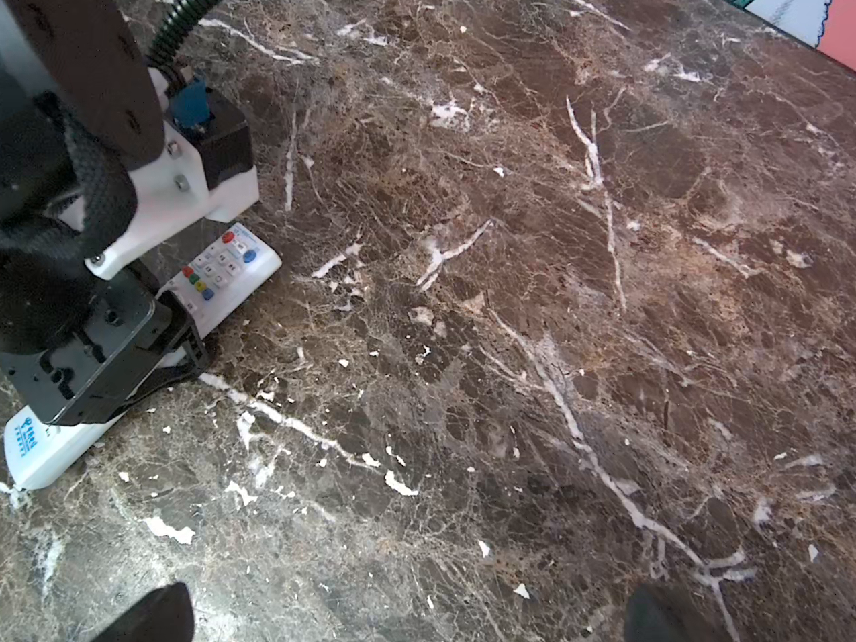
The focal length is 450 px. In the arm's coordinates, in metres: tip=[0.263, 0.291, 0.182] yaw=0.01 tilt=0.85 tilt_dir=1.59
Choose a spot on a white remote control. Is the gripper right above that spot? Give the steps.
White remote control: at (233, 266)
Going straight down, the gripper lands at: (406, 573)
Error right in the picture ~ -0.110 m
Error up in the picture ~ 0.171 m
Picture right, in the arm's axes = (cos(yaw), sin(yaw)) = (cos(0.01), sin(0.01)) = (1.000, 0.010)
Picture up, in the arm's axes = (-sin(yaw), cos(yaw)) = (-0.010, 1.000)
Move = error right * picture right + error up * picture up = -0.110 * (1.000, 0.010) + 0.171 * (-0.010, 1.000) = (-0.112, 0.170) m
Goal = tip + move = (0.263, 0.291) + (-0.112, 0.170) = (0.151, 0.461) m
Distance to move = sqrt((-0.112)**2 + 0.170**2) = 0.204 m
Lined up (within 0.02 m)? 0.204 >= 0.02, so no
